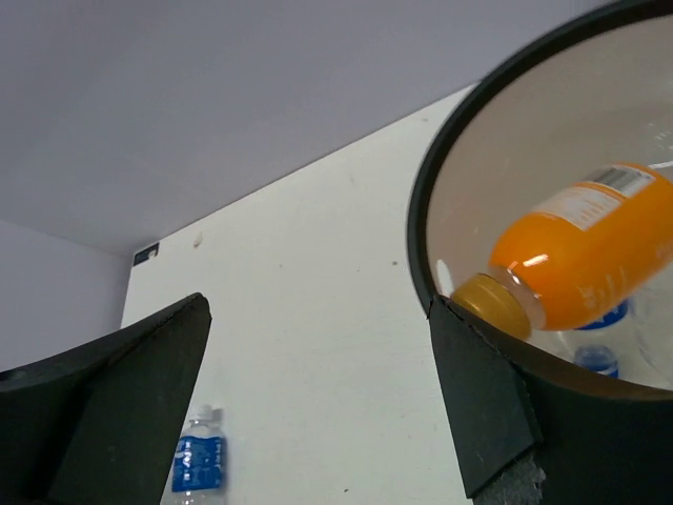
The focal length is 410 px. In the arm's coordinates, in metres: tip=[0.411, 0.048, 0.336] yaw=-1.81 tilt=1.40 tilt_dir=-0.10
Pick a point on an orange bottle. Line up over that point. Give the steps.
Orange bottle: at (592, 242)
Where the gripper would land: (544, 401)
Gap right in the picture ≈ 0.083 m
Gap up in the picture ≈ 0.037 m
Picture right, in the arm's axes = (cos(yaw), sin(yaw)) = (cos(-1.81), sin(-1.81)) = (-0.237, -0.972)
Picture up, in the arm's axes = (-sin(yaw), cos(yaw)) = (0.972, -0.237)
Move = gap right × picture right + gap up × picture up = 0.083 × (-0.237, -0.972) + 0.037 × (0.972, -0.237) = (0.016, -0.089) m
Goal = tip + move = (0.411, 0.048) + (0.016, -0.089) = (0.427, -0.041) m
Distance to move = √(0.016² + (-0.089)²) = 0.090 m
Lined up before the move (within 0.02 m)? 0.090 ≥ 0.02, so no
